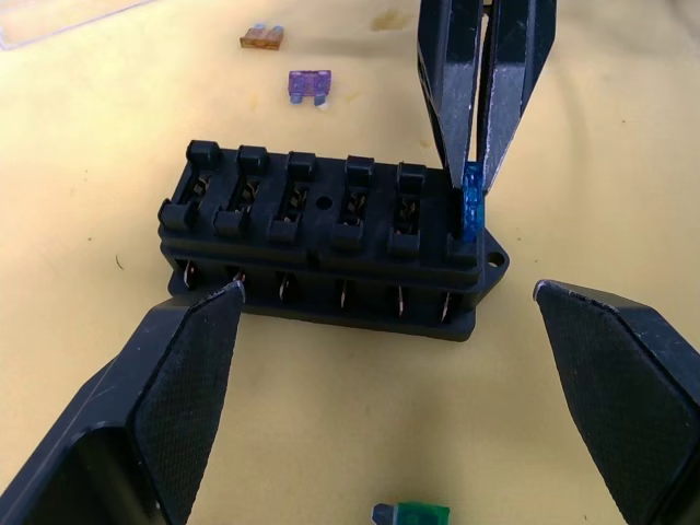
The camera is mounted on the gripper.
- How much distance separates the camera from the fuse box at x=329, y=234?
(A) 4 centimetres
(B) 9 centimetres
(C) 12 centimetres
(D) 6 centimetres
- (C)
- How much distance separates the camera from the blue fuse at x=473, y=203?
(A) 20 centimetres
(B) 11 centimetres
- (B)
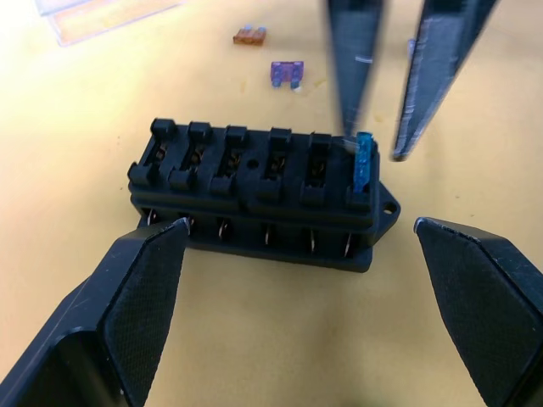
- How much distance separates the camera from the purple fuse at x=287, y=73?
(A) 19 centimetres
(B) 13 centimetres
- (A)
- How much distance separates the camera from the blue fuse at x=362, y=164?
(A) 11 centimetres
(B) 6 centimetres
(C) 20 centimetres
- (A)
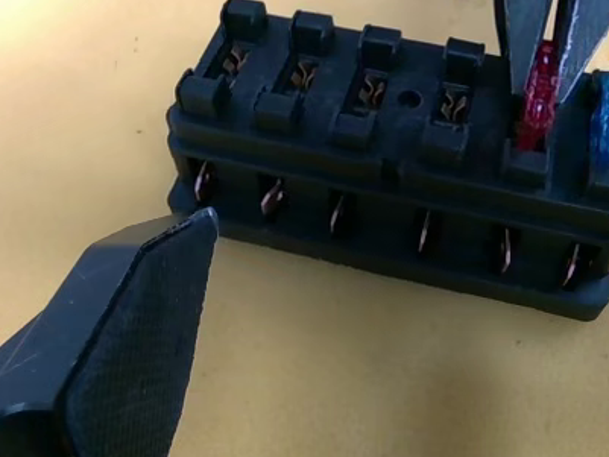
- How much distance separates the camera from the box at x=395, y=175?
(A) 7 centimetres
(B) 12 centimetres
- (B)
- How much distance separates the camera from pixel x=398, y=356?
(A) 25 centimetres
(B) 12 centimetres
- (B)
